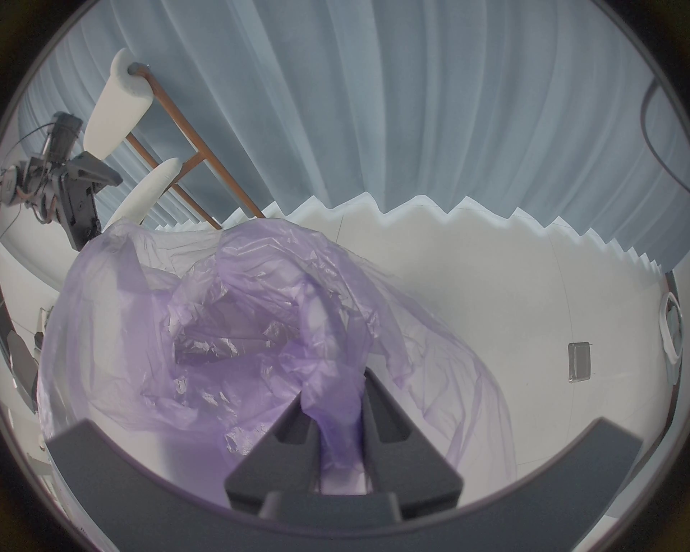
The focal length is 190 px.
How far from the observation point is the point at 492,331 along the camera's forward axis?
1.282 feet

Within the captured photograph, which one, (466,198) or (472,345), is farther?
(466,198)

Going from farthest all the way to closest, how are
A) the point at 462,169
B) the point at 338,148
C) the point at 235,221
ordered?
the point at 235,221 > the point at 338,148 > the point at 462,169

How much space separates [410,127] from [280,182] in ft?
1.53

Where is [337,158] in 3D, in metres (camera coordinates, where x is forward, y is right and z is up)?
(0.522, -0.021, 0.371)

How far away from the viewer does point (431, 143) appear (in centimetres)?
43.3

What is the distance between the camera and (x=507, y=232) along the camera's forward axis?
503mm

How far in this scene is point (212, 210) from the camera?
741 mm

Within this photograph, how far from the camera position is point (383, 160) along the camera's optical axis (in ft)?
1.43

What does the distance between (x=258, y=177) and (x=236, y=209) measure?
274mm

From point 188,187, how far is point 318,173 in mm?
593

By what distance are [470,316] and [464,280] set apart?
4.28 inches

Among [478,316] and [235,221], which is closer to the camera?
[478,316]

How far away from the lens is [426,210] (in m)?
0.62

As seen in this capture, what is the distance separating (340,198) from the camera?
657mm

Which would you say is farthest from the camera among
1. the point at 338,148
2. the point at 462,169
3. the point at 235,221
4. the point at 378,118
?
the point at 235,221

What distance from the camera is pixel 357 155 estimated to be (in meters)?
0.54

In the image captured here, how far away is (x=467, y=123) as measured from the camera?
0.971 ft

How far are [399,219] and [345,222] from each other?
19.5 cm

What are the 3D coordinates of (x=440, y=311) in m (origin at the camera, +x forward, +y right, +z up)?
(0.457, 0.255, -0.091)

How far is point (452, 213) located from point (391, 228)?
0.784ft

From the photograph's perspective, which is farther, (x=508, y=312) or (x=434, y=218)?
(x=434, y=218)

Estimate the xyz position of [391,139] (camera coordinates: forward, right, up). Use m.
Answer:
(0.389, 0.116, 0.340)
